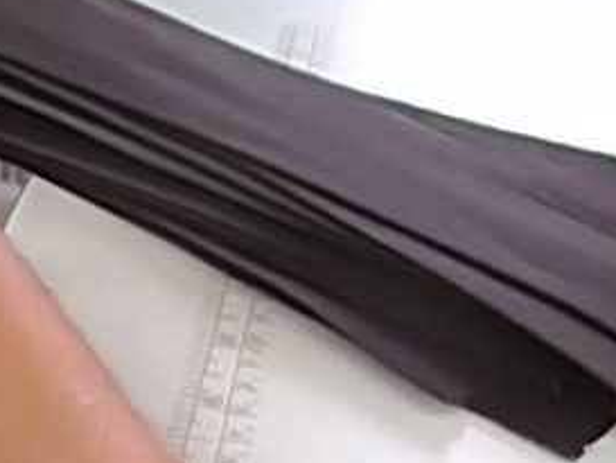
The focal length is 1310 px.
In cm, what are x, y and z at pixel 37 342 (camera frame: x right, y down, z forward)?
(-5.8, 2.4, 28.1)

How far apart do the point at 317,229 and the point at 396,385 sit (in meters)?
0.06

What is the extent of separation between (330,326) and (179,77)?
0.12m

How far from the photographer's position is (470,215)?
15.74 inches

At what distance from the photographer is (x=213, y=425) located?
1.116ft

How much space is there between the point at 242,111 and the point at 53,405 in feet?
0.59

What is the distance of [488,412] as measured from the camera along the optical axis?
34.7 cm

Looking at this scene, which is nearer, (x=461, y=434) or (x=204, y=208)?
(x=461, y=434)

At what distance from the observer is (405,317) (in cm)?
36.2

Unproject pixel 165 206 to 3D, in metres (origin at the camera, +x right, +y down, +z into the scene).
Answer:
(-0.042, -0.007, 0.392)

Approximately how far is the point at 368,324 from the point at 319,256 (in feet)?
0.09

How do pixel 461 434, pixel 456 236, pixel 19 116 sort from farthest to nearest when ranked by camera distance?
1. pixel 19 116
2. pixel 456 236
3. pixel 461 434

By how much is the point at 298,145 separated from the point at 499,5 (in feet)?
0.97

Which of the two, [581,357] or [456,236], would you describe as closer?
[581,357]

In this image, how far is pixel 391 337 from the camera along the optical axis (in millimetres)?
360

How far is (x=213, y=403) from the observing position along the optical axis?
1.125 feet

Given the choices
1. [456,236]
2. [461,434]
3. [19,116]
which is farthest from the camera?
[19,116]

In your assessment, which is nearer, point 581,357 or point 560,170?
point 581,357

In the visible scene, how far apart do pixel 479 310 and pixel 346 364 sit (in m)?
0.04

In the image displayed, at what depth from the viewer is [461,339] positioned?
1.163ft

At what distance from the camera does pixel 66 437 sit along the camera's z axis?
0.857 ft

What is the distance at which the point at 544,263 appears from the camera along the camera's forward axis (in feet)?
1.25

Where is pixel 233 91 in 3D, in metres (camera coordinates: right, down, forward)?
(-0.025, -0.047, 0.444)
